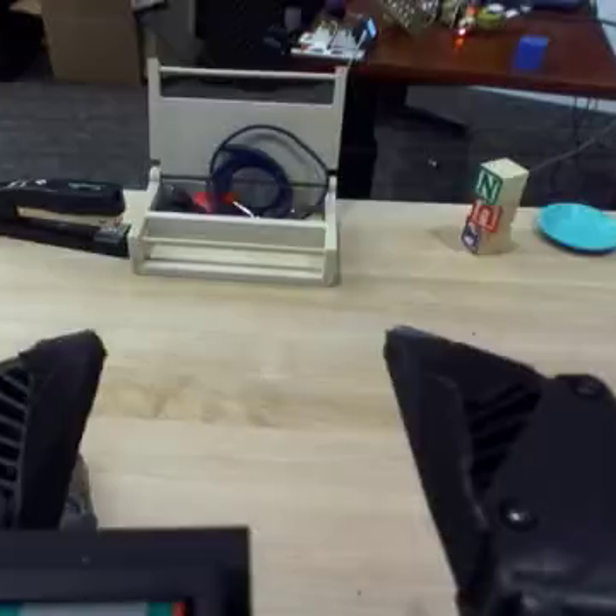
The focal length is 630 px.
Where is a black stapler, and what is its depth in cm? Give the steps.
Pixel: (64, 213)
Edges: (44, 241), (55, 179)
Size in the image = √((55 − 44)² + (241 − 179)²) = 63 px
Actual size ≈ 6.3 cm
Depth = focal length × actual size ÷ size in the image = 630 × 6.3 ÷ 63 = 63.0 cm
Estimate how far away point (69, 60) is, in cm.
320.3
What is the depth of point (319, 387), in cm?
47.2
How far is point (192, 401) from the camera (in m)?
0.462
